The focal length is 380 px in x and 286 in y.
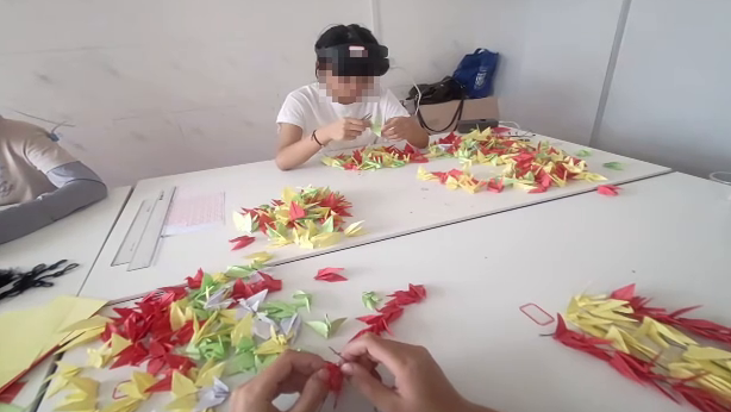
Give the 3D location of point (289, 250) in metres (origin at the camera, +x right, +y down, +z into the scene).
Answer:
(-0.130, 0.095, 0.668)

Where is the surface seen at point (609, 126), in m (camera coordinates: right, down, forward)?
(1.090, -0.478, 1.648)

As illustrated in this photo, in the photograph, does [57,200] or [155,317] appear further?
[57,200]

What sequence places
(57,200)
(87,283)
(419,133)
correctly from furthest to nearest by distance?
(419,133) > (57,200) > (87,283)

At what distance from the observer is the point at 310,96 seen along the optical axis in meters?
1.090

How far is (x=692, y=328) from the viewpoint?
47.7 centimetres

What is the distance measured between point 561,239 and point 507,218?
0.102 m

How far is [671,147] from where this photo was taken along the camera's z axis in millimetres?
1493

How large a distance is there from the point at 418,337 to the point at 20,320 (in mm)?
554

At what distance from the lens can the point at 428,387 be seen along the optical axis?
362 mm

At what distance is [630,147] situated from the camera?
1.630 metres

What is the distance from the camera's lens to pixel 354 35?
87.4 centimetres

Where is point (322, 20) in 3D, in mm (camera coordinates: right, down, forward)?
(-226, -1287, 1778)

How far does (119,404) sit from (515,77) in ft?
7.477

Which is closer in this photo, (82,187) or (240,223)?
(240,223)

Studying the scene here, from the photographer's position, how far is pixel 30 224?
82.4 cm

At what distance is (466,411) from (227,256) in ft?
1.498

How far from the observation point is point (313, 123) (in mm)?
1113

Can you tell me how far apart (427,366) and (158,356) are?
0.318 m

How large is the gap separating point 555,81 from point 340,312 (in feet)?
6.078

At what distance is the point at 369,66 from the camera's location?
928 mm

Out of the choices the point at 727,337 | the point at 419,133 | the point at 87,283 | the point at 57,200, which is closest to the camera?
the point at 727,337
